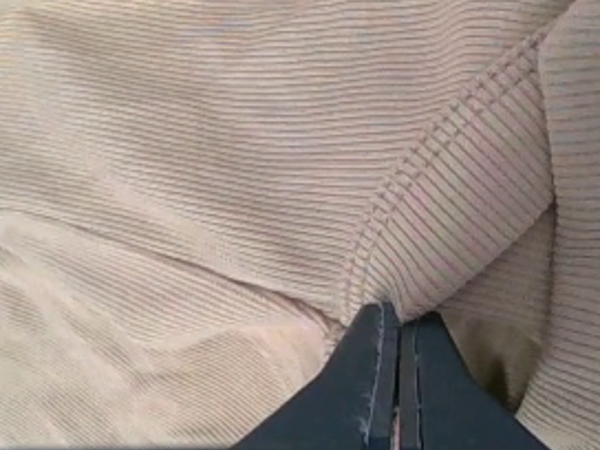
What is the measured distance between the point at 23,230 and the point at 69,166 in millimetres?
27

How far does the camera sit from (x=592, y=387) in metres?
0.14

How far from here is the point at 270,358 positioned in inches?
8.26

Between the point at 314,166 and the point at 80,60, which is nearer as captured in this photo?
the point at 314,166

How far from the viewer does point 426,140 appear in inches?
5.71

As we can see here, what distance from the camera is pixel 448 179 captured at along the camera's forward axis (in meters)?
0.14

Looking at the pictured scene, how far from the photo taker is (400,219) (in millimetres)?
144

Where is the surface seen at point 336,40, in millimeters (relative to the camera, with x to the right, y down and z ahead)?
(8, -38, 177)

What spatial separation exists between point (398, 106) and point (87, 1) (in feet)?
0.29

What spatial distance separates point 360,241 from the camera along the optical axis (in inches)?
5.83

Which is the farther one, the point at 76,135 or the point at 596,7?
the point at 76,135

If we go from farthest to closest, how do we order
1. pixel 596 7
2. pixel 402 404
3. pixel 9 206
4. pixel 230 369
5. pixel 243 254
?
1. pixel 9 206
2. pixel 230 369
3. pixel 243 254
4. pixel 596 7
5. pixel 402 404

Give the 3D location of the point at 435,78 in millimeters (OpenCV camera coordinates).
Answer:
(26, -28, 163)

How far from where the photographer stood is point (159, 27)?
206 mm

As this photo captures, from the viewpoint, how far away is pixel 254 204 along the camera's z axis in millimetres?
195

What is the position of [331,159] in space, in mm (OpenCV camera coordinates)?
(7, -14, 183)

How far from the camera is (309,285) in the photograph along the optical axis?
0.19 m

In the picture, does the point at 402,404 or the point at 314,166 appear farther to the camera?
the point at 314,166

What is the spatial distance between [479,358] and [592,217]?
3.2 centimetres

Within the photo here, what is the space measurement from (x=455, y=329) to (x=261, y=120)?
0.07 meters

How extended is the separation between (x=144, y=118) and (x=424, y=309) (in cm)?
9.8

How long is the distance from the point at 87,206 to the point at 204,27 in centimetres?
5.8

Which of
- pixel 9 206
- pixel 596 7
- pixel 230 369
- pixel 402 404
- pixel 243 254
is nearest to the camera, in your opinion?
pixel 402 404
